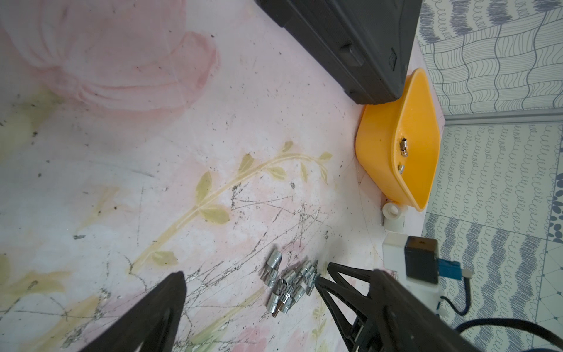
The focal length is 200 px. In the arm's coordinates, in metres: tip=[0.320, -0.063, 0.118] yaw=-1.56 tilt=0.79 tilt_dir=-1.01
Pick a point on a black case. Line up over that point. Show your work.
Black case: pixel (350, 46)
Going straight down, the gripper lands at: (202, 226)
Error right in the image ≈ 0.127 m
Error up in the image ≈ 0.155 m
Image right, in the arm's axes = (cos(yaw), sin(yaw)) = (cos(-1.56), sin(-1.56)) = (0.011, -1.000)
Image up, in the arm's axes = (-sin(yaw), cos(yaw)) = (1.000, 0.011)
Move = error right × image right + error up × image up = 0.127 × (0.011, -1.000) + 0.155 × (1.000, 0.011) = (0.156, -0.125) m
Target = tip + move = (0.320, -0.063) + (0.156, -0.125) = (0.476, -0.188) m
Distance to move = √(0.156² + (-0.125)²) = 0.200 m
Lined up to begin with (within 0.02 m)? 0.200 ≥ 0.02, so no
